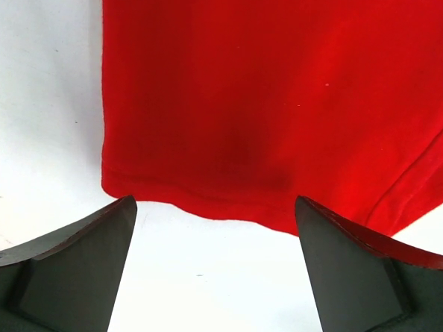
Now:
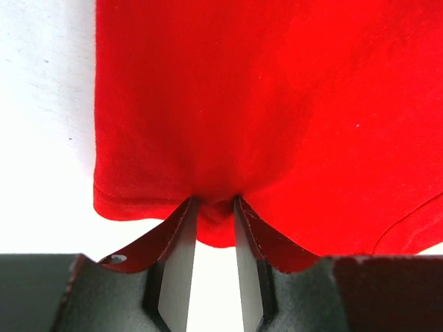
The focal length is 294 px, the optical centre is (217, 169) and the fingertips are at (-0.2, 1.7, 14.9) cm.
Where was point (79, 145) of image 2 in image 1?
[84, 127]
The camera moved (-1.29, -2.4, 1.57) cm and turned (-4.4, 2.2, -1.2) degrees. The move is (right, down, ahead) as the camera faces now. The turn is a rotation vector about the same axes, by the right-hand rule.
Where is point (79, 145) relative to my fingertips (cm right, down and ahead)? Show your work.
Match in image 1: (84, 127)
Lens distortion: small
With the camera's turn undone = (84, 127) rotated by (4.4, -2.2, 1.2) degrees = (69, 100)
Disparity in y = 100 - 145 = -45 px
Pixels from centre = 100 - 169 = -69 px
Depth = (focal length * move down - pixels from centre * move ahead) / disparity = (294 * (-2.4) - (-69) * 1.57) / (-45) = (-705.6 - (-108.33)) / (-45) = -597.27 / (-45) = 13.3 cm
Right of the camera = (x - centre x) * depth / focal length = (79 - 217) * 13.3 / 294 = -6.2 cm
Down from the camera = (y - centre y) * depth / focal length = (145 - 169) * 13.3 / 294 = -1.1 cm
Offset = (right, down, depth) - fingertips = (-6.2, -1.1, 13.3) - (-0.2, 1.7, 14.9) = (-6.0, -2.8, -1.6) cm
Would closing now pinch that exact spot? no
